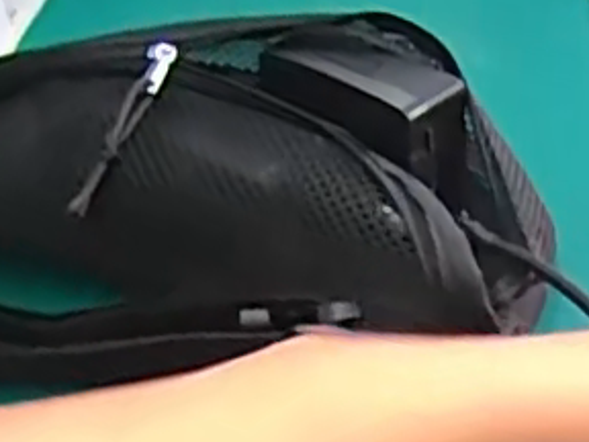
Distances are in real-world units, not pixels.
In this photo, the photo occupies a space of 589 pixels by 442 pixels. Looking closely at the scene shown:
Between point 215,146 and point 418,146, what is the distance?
73 mm

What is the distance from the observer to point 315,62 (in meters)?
0.44

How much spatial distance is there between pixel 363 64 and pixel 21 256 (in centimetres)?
14.6

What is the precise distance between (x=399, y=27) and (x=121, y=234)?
128mm

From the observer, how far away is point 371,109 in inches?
16.67

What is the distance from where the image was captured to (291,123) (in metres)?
0.42

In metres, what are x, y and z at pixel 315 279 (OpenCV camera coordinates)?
(0.008, 0.020, 0.414)

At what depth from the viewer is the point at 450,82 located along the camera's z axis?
423mm

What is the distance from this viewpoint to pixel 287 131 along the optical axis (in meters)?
0.42

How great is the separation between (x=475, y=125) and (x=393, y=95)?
0.111ft

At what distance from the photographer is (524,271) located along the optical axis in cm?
41.4

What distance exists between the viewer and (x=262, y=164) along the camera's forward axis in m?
0.42

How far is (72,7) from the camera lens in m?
0.80

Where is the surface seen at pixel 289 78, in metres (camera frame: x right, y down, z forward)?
(-0.002, -0.052, 0.440)

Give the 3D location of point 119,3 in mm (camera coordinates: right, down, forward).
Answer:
(-115, -144, 799)

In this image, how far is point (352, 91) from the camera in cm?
42.9
